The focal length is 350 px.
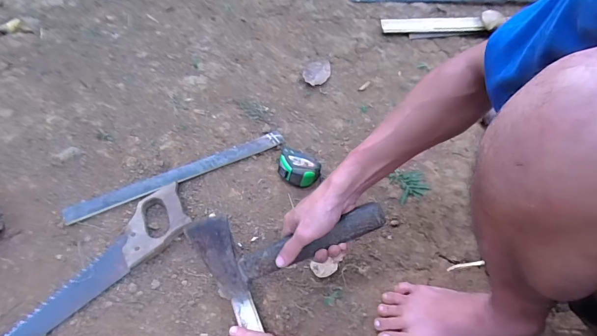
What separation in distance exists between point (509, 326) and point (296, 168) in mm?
389

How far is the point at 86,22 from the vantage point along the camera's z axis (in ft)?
2.90

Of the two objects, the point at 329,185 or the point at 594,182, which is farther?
the point at 329,185

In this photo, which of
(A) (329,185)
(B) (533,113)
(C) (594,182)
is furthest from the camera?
(A) (329,185)

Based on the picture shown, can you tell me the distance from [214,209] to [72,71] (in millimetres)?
483

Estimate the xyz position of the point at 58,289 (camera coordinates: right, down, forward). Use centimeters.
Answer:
(-34.4, 17.3, 49.3)

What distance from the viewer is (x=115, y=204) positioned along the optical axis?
578 millimetres

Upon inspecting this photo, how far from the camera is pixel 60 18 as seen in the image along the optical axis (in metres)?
0.87

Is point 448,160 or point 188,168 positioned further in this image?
point 448,160

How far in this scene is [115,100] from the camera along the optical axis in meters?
0.72

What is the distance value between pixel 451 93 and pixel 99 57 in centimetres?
78.4

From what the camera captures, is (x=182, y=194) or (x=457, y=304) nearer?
(x=457, y=304)

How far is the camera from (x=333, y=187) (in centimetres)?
43.4

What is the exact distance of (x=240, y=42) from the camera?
3.001ft

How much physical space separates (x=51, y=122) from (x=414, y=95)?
67.5 cm

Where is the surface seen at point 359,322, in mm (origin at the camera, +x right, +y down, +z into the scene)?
(93, 235, 528)

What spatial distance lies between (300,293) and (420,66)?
0.67 m

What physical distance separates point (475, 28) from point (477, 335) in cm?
84.5

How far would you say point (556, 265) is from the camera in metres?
0.24

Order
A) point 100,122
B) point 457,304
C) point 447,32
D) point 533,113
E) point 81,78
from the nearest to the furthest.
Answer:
1. point 533,113
2. point 457,304
3. point 100,122
4. point 81,78
5. point 447,32

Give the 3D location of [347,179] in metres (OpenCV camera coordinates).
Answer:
(0.061, 0.014, 0.433)

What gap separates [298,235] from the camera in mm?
441

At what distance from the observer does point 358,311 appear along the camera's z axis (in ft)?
1.76
